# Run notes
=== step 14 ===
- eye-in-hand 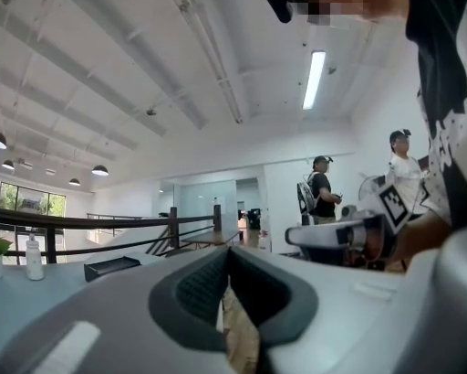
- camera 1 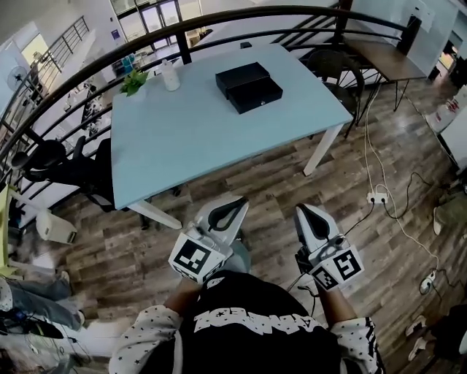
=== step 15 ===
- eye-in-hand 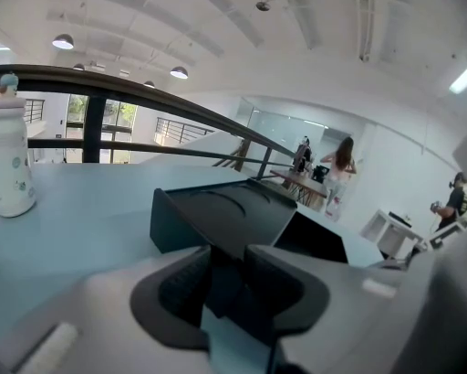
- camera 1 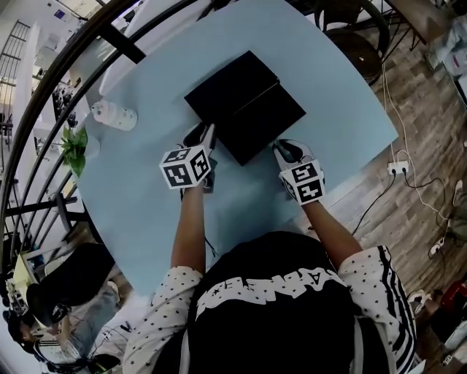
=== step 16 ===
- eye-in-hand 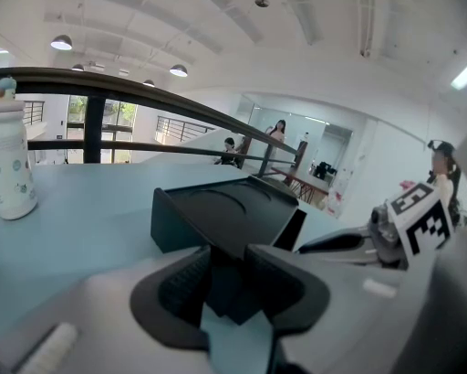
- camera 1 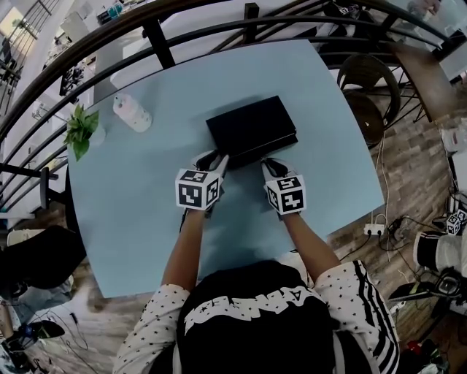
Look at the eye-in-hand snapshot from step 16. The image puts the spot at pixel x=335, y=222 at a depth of 1.6 ft.
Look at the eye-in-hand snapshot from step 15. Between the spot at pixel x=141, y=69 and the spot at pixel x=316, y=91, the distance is 22.2 ft.
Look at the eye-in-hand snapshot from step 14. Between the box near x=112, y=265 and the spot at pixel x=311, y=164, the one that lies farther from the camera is the spot at pixel x=311, y=164.
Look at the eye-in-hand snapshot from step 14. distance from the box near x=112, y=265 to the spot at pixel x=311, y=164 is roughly 12.4 ft
